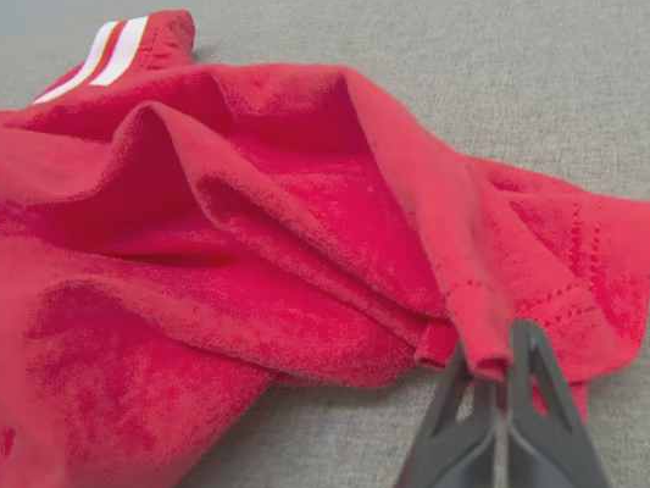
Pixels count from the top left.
The depth at point [299, 45] is 28.9 centimetres.
The segment joining point [368, 55] and point [39, 144] has a length of 13.6 centimetres.
Point [204, 84] appears at a camera distance of 15.7 centimetres.
From the viewpoint of this photo, point [632, 428] is 11.5 centimetres away.
The distance from the camera to point [39, 144] is 16.7 centimetres.
Point [514, 122] is at a depth of 19.4 centimetres.
